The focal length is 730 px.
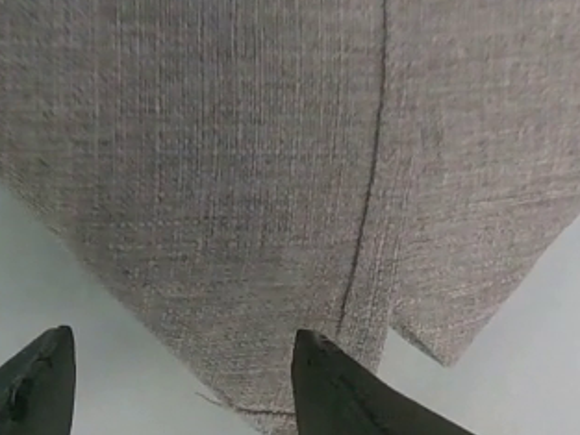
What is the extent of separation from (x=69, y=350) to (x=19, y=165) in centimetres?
4.0

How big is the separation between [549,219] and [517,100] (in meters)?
0.030

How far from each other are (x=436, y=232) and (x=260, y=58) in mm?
59

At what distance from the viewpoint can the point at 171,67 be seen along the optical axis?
0.477 feet

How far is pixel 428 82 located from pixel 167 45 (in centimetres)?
5.8

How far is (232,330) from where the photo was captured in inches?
6.64

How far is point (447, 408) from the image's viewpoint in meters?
0.203

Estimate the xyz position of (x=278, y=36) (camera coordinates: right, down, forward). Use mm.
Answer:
(-3, -37, 150)

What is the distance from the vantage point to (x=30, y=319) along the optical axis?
156 mm

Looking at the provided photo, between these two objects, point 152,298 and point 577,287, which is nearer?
point 152,298

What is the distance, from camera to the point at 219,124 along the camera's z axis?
151mm

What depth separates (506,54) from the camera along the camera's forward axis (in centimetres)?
16.7

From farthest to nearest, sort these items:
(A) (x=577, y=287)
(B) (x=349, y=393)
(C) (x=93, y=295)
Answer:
(A) (x=577, y=287) > (C) (x=93, y=295) > (B) (x=349, y=393)

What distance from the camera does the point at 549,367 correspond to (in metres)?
0.210

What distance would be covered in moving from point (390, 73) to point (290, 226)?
0.039 m

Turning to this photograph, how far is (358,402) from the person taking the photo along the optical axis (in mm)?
103

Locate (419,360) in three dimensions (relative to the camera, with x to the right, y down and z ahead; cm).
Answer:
(3.4, 3.8, 19.4)

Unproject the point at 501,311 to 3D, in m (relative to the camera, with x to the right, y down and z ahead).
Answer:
(0.055, 0.025, 0.198)

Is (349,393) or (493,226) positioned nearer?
(349,393)

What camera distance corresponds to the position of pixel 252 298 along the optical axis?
0.166 metres

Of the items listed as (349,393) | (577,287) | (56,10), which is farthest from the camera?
(577,287)

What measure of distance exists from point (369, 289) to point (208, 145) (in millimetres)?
52

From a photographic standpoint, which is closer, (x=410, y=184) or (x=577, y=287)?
(x=410, y=184)
